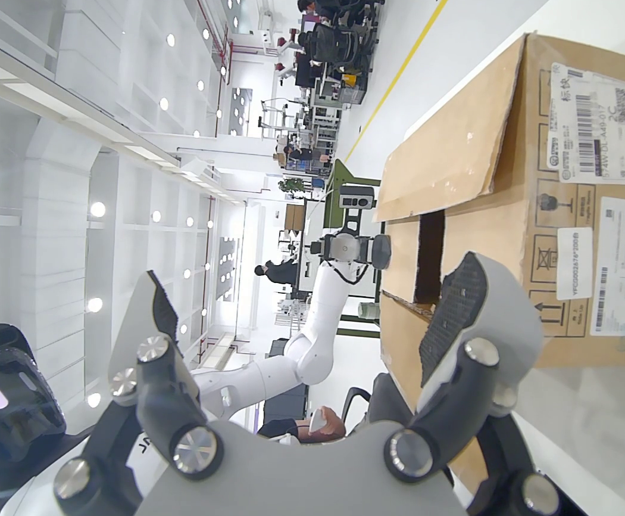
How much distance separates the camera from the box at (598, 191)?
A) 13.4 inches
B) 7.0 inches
B)
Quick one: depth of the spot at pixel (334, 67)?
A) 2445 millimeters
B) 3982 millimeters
B)
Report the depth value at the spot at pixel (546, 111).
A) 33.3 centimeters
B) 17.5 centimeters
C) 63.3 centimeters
B)
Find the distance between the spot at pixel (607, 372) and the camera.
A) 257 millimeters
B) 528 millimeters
A)
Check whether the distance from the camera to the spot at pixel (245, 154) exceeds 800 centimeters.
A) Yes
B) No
B)
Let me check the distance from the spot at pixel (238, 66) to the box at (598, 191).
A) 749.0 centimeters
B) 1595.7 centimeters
A)
